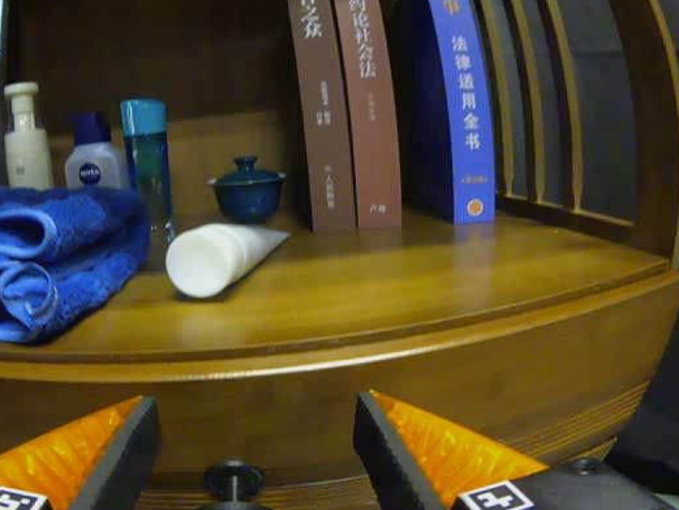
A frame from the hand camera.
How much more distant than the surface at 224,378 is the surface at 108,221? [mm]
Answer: 79
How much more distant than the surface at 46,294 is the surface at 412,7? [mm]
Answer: 185
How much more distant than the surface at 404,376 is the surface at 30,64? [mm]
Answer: 211
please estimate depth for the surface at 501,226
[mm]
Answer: 334
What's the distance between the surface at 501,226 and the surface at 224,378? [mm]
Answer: 269
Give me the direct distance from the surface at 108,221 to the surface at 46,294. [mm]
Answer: 87
